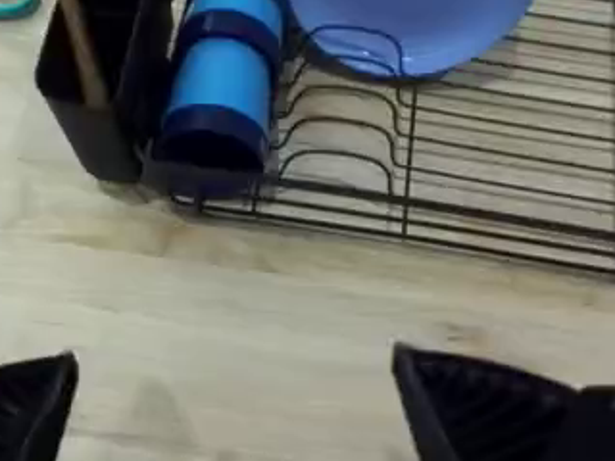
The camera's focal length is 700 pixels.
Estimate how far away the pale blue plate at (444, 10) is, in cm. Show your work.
True size ≈ 15.6 cm
Edges: (296, 21), (517, 21)
Apparent size = 517 − 296 = 221 px
Depth = focal length × true size ÷ apparent size = 700 × 15.6 ÷ 221 = 49.4 cm
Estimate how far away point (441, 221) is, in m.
0.525
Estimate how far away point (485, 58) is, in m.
0.574
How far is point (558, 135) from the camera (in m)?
0.550
